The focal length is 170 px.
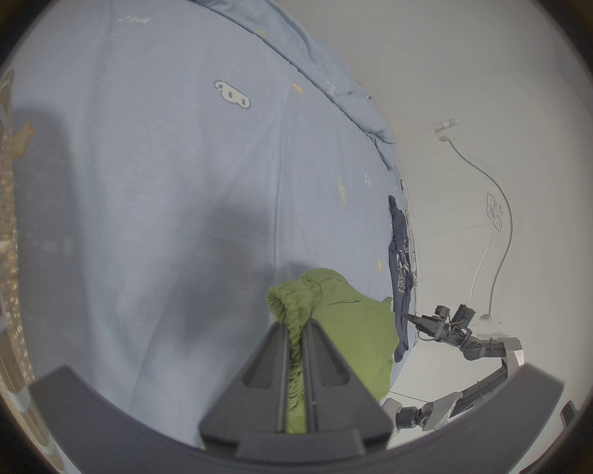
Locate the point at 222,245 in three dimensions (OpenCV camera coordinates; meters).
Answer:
(-0.060, 0.007, 0.129)

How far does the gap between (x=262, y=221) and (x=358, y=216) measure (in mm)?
242

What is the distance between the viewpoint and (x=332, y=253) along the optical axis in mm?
243

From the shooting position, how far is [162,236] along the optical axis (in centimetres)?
9.6

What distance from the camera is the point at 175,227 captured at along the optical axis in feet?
0.342

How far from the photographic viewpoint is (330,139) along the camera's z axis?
0.317 metres

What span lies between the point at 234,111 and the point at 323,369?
236mm

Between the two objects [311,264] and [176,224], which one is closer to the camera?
[176,224]

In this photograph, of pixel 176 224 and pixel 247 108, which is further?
pixel 247 108

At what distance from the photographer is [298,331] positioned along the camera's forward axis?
8.5 centimetres

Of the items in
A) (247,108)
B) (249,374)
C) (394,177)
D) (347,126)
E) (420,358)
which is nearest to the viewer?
(249,374)

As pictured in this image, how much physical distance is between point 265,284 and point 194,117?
0.175m

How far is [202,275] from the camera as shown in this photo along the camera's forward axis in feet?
0.372

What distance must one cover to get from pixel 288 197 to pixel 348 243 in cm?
14.7

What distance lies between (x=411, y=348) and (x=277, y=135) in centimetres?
106.6

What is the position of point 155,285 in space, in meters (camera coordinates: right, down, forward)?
(-0.094, 0.032, 0.088)

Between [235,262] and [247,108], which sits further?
[247,108]

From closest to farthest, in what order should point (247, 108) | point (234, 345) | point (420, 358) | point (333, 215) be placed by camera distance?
1. point (234, 345)
2. point (247, 108)
3. point (333, 215)
4. point (420, 358)

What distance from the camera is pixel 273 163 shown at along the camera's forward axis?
186 mm

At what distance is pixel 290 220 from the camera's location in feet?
0.625

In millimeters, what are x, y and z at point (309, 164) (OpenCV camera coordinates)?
(20, -111, 241)

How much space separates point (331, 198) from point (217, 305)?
0.228 meters

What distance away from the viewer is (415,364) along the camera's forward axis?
0.605 metres
